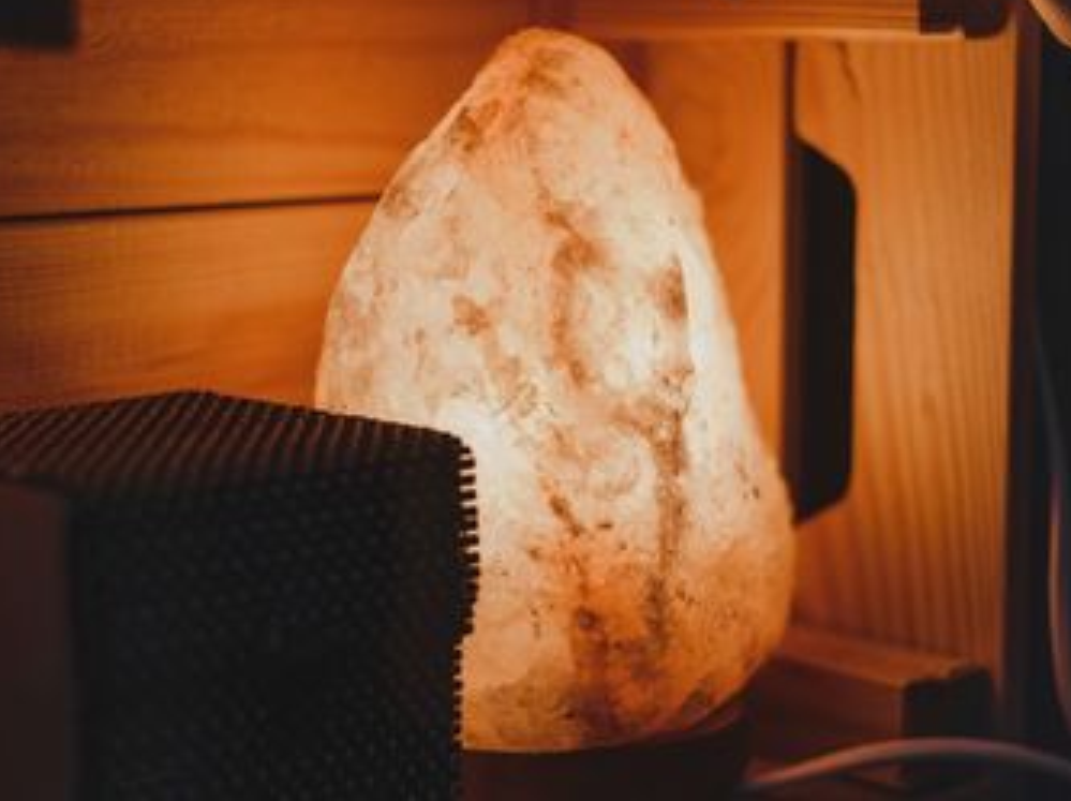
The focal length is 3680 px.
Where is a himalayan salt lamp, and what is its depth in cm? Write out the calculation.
Pixel: (570, 403)
Edge pixels: (500, 49), (654, 731)
Apparent size = √((654 − 500)² + (731 − 49)²) = 699 px
True size ≈ 18.3 cm
Distance = focal length × true size / apparent size = 3680 × 18.3 / 699 = 96.3 cm
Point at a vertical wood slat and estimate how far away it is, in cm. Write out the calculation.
Pixel: (921, 339)
Edge pixels: (921, 641), (927, 49)
Apparent size = √((927 − 921)² + (641 − 49)²) = 592 px
True size ≈ 17.3 cm
Distance = focal length × true size / apparent size = 3680 × 17.3 / 592 = 107.5 cm
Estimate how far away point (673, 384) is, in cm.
96.4
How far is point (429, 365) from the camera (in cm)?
96.4
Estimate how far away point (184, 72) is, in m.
1.02
